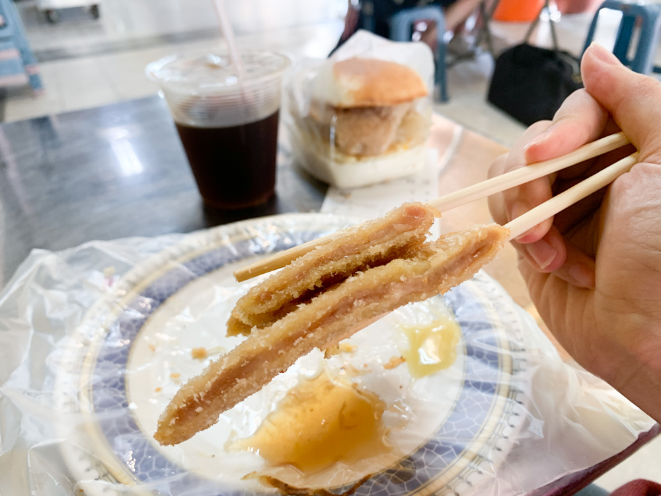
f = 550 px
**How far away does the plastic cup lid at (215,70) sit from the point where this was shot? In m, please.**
0.352 m.

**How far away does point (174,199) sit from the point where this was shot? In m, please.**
0.405 m.

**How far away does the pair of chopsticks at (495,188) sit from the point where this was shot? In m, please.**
0.229 m.

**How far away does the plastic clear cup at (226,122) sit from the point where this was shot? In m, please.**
0.347 m.

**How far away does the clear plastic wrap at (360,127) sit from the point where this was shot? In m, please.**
0.388 m.

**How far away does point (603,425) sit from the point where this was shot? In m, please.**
0.240 m.

